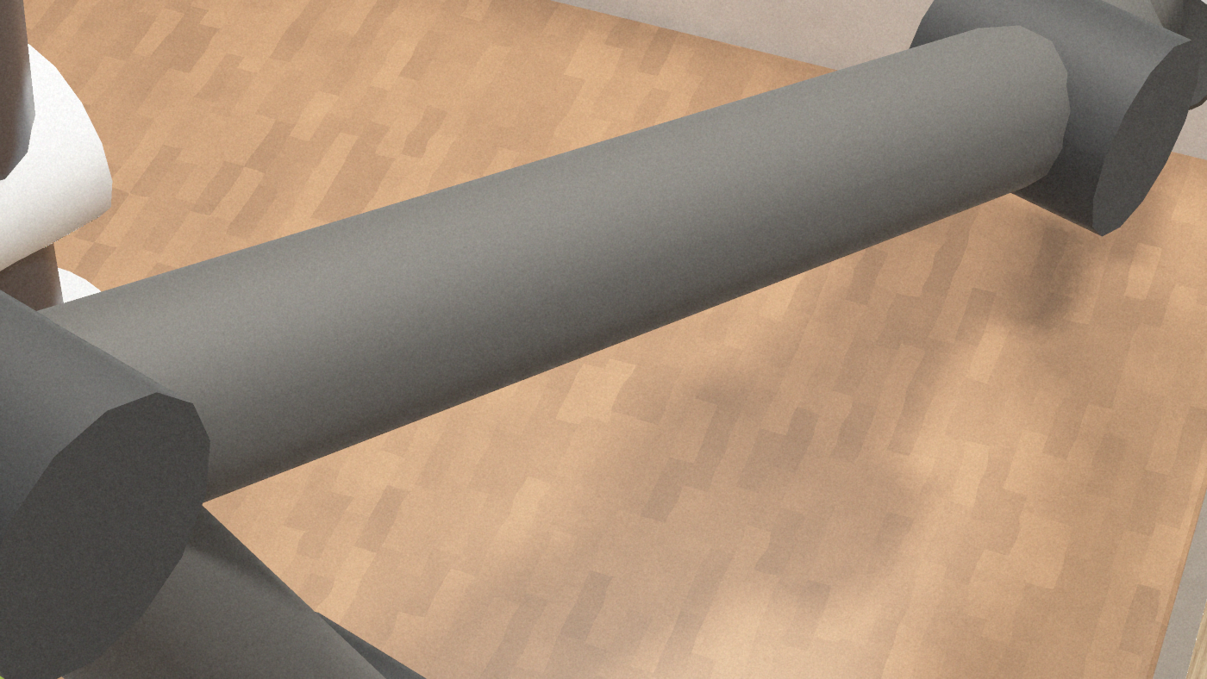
camera to the surface at (289, 224) distance pls
About 125 cm
What's the as-the-crow-flies distance from the surface at (13, 225) to the surface at (289, 224)?
About 20 cm
depth from camera for the surface at (574, 186)
About 77 cm
How far from the camera would you say the surface at (118, 200) is?
About 125 cm
what is distance between the surface at (58, 284) and the surface at (574, 186)
About 41 cm
